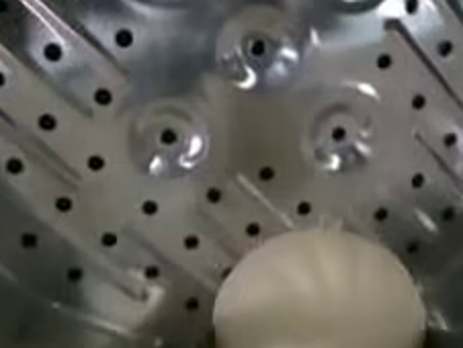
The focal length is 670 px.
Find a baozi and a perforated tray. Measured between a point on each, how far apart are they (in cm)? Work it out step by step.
Baozi: at (314, 318), depth ≈ 22.7 cm
Perforated tray: at (240, 52), depth ≈ 26.9 cm
Difference in the image plane ≈ 10.2 cm
Depth difference = 26.9 - 22.7 = 4.2 cm
Total distance = sqrt(difference in the image plane^2 + depth difference^2) = sqrt(10.2^2 + 4.2^2) = 11.0 cm
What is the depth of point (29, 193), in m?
0.276
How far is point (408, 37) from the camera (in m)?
0.277
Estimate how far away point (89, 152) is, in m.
0.274
